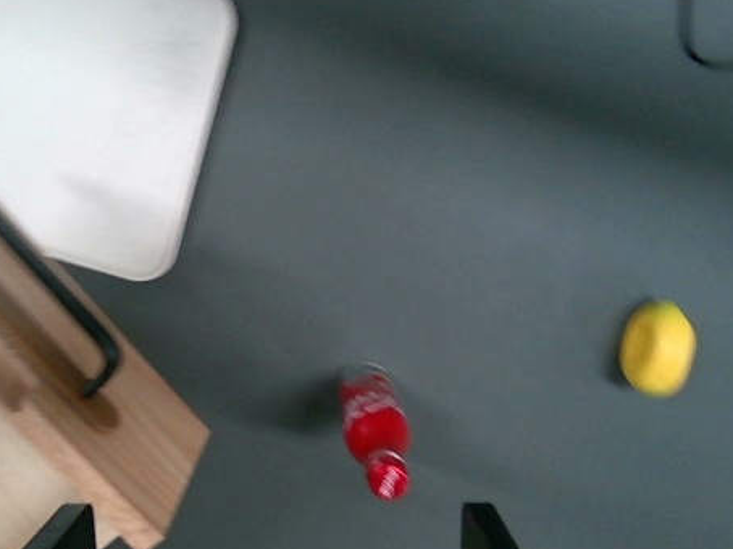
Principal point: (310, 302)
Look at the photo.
(1) Along the camera axes (x forward, y left, z up), how far is the red bottle from the camera in each direction? Give signed values in inches.
Solution: 18.8, -2.0, -4.0
(2) how far is the yellow lemon from the camera along each axis (x forward, y left, z up)? give three numbers in inches.
Solution: 21.7, -12.1, -1.7
